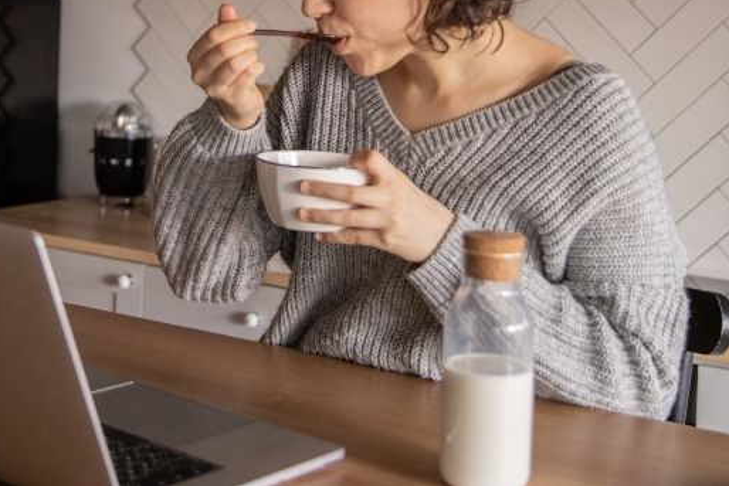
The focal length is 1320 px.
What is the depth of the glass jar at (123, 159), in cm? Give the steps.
Edges: (125, 101), (120, 204)
True size ≈ 25.3 cm
Apparent size = √((125 - 120)² + (204 - 101)²) = 103 px
Depth = focal length × true size / apparent size = 1320 × 25.3 / 103 = 324.2 cm
